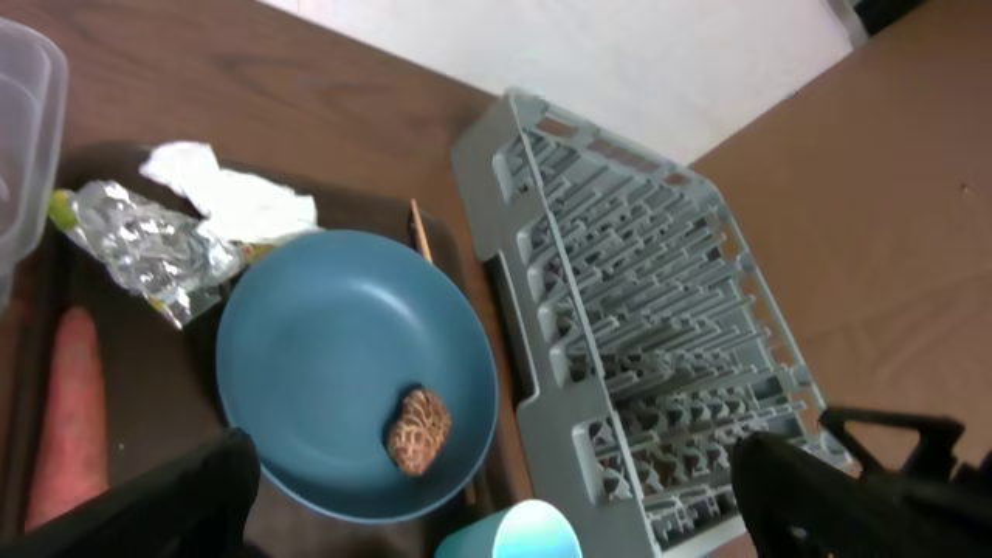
If the robot was trying to centre the foil wrapper, did its aim overshoot to the left?
no
Scrolling through this picture from its upper end, which of the foil wrapper or the light-blue cup do you come across first?
the foil wrapper
If the foil wrapper slid a bit leftward in the camera's view, would the room between it and the gripper become larger or smaller?
larger
